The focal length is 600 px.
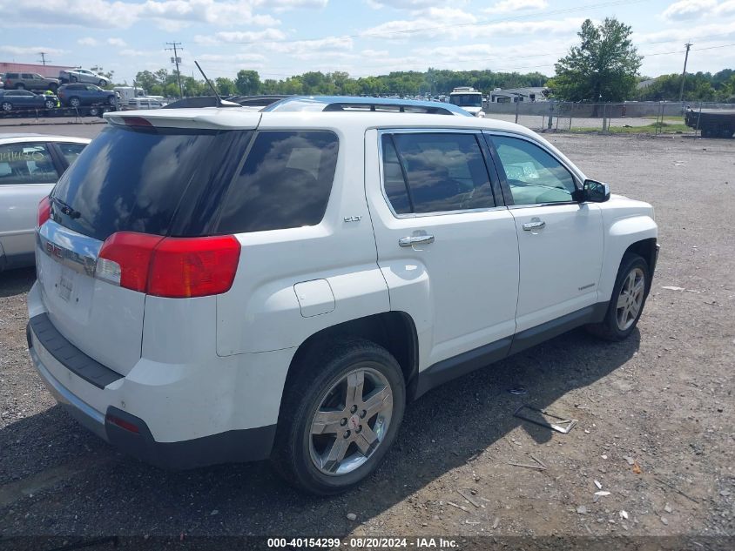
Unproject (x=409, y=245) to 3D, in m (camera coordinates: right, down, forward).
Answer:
(0.23, -0.16, 3.19)

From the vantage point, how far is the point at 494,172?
3.92 m

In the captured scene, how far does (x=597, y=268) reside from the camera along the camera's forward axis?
4642mm

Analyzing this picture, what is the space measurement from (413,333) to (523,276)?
108 centimetres

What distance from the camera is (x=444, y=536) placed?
2.89 m

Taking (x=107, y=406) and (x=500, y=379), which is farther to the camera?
(x=500, y=379)

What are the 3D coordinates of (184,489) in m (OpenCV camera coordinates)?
(-0.98, 1.14, 3.18)

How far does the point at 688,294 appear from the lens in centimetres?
655

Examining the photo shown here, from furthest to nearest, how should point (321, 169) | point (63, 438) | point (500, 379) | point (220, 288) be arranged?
point (500, 379)
point (63, 438)
point (321, 169)
point (220, 288)

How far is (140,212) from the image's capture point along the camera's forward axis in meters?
2.64

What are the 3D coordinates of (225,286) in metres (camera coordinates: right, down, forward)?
(-0.60, 0.05, 2.49)

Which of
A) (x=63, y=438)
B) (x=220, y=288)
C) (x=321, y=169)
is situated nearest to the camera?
(x=220, y=288)

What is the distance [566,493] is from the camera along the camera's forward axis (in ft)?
10.6

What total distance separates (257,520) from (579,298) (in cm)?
289

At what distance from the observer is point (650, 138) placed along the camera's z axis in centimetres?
3145

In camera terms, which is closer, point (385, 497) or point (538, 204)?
point (385, 497)

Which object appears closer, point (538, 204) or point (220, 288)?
point (220, 288)

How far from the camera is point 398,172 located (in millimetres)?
3303

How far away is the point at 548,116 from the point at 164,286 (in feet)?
138

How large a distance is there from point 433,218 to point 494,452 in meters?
1.46

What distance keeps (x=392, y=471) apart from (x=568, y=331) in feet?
7.62

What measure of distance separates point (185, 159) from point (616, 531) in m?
2.72

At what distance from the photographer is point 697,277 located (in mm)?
7179
